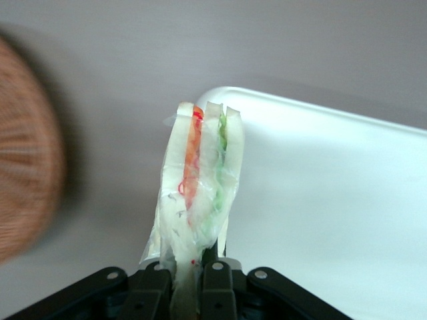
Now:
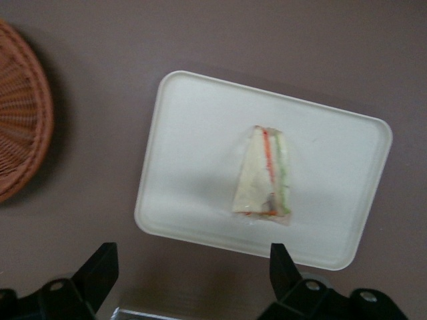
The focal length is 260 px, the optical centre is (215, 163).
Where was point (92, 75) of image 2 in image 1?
[108, 92]
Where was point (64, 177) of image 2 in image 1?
[78, 222]
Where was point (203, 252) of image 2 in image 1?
hidden
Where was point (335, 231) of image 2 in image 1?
out of view
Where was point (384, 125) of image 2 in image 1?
out of view
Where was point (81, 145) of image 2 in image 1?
[97, 183]
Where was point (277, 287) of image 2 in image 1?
on the gripper
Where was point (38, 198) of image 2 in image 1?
[48, 246]
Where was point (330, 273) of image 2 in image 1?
out of view
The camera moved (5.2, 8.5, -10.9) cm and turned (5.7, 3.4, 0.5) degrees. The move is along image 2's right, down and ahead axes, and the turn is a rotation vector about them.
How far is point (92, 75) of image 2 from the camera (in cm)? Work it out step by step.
Same point in image 1: (108, 92)
Lens distortion: small
With the camera's turn undone = (108, 92) rotated by (-5.7, -3.4, -0.5) degrees = (92, 119)
Parallax in y = 119 - 75 = 44 px
Pixels from centre = 119 - 163 = -44 px
Depth = (focal length × move down - pixels from centre × move ahead) / parallax = (260 × 8.5 - (-44) × (-10.9)) / 44 = (2210 - 479.6) / 44 = 1730.4 / 44 = 39.3 cm
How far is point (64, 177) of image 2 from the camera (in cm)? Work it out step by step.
Same point in image 1: (78, 222)
Lens distortion: small
With the camera's turn undone = (78, 222) rotated by (-5.7, -3.4, -0.5) degrees = (54, 254)
Parallax in y = 254 - 177 = 77 px
Pixels from centre = 254 - 163 = 91 px
Depth = (focal length × move down - pixels from centre × move ahead) / parallax = (260 × 8.5 - 91 × (-10.9)) / 77 = (2210 - (-991.9)) / 77 = 3201.9 / 77 = 41.6 cm
